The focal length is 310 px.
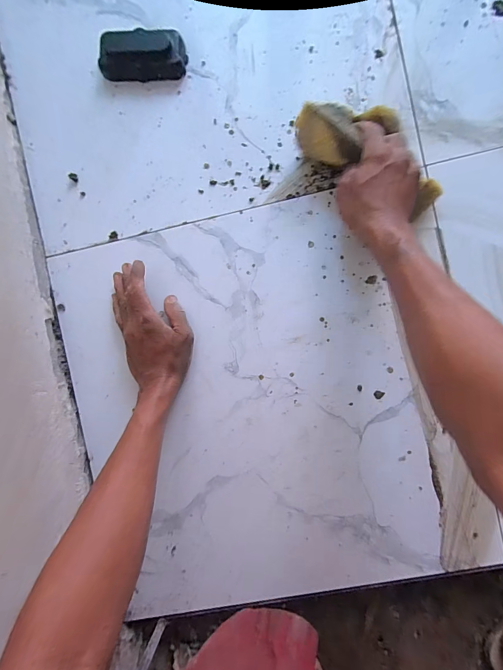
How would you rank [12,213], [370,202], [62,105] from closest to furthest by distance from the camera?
[370,202] → [12,213] → [62,105]

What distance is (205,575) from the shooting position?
411 millimetres

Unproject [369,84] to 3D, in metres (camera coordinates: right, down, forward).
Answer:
(0.146, -0.310, 0.384)

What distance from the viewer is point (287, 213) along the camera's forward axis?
393mm

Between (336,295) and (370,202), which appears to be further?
(336,295)

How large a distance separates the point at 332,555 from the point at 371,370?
0.242 m

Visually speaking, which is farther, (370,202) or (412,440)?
(412,440)

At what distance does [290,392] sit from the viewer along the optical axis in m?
0.399

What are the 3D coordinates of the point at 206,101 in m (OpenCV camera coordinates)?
(-0.058, -0.298, 0.397)

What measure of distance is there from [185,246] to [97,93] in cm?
23.2

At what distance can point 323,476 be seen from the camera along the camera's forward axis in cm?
40.1

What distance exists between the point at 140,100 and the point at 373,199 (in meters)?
0.327

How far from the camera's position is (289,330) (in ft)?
1.304

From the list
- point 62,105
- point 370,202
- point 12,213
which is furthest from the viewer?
point 62,105

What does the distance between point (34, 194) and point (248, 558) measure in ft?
1.834

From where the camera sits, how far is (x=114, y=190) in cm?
40.9

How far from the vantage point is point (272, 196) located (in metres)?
0.395

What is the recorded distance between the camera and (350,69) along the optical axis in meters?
0.384

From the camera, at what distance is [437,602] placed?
0.448 metres

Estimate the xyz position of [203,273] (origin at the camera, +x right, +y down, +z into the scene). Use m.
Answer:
(-0.062, -0.080, 0.402)

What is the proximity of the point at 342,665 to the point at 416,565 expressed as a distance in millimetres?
209

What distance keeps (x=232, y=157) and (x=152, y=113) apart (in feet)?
0.392

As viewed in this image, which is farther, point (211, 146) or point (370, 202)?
point (211, 146)
